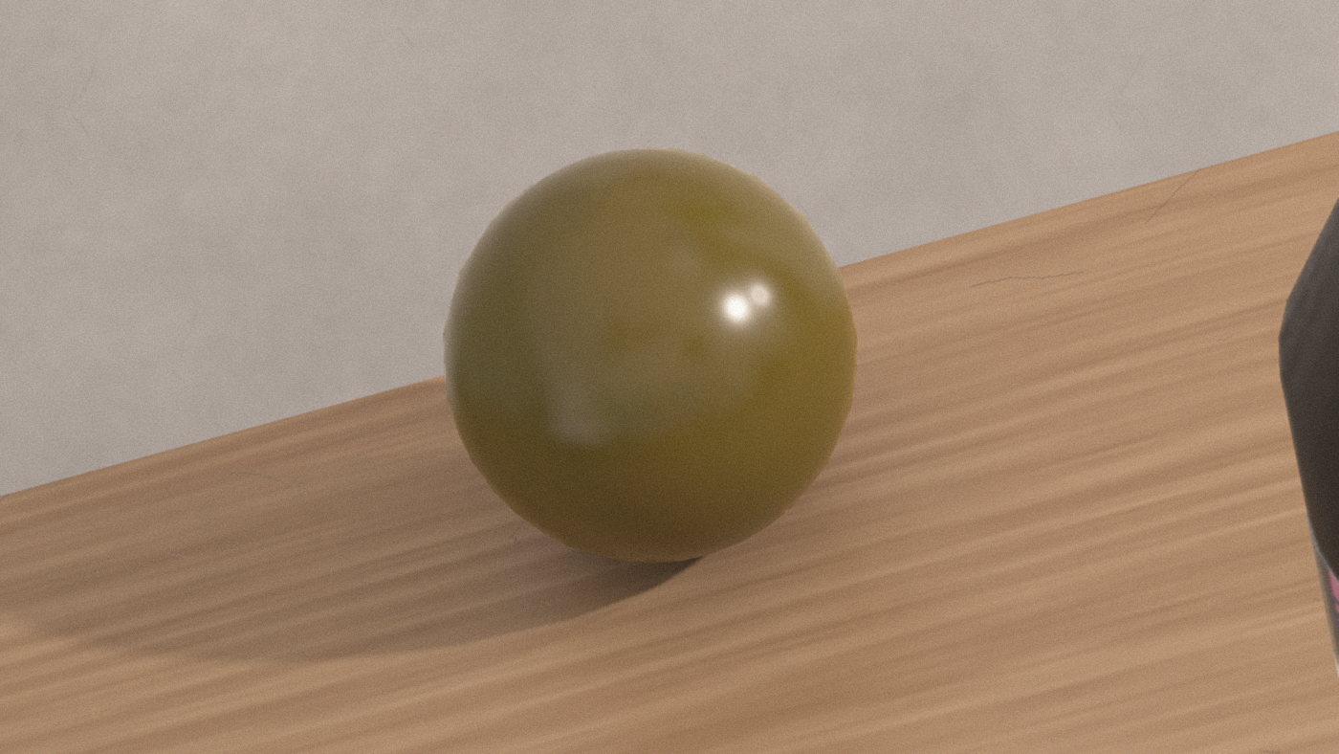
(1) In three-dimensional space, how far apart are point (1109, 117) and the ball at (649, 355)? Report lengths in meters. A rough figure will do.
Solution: about 0.41 metres
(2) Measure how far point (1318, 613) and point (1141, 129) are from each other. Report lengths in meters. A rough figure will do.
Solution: about 0.40 metres
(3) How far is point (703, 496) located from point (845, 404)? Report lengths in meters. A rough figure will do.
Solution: about 0.03 metres
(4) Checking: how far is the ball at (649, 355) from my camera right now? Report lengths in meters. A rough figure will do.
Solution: about 0.62 metres
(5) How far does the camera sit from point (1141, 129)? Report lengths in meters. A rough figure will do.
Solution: about 1.02 metres
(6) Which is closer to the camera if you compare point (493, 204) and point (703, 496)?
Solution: point (703, 496)
